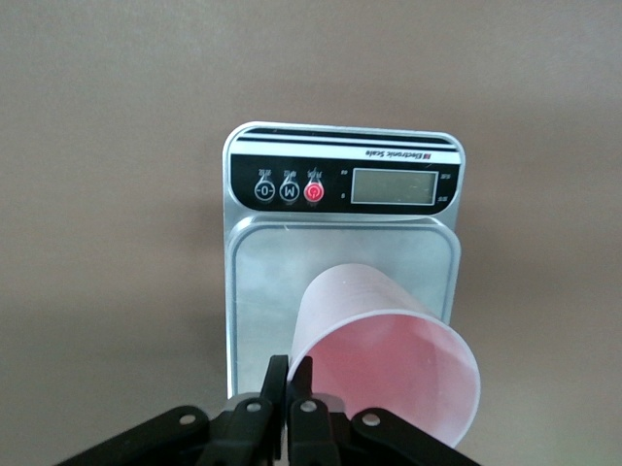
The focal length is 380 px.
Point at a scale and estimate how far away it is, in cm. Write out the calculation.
Pixel: (321, 198)
Opposite edges: (224, 259), (459, 259)
Span in the image = 459 - 224 = 235 px
Physical span ≈ 14.6 cm
Distance from the camera = focal length * physical span / span in the image = 380 * 14.6 / 235 = 23.6 cm
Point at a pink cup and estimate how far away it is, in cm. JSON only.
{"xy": [383, 353], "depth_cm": 19.9}
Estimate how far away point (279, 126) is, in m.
0.216
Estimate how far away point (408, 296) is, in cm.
17.3
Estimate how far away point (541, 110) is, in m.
0.255
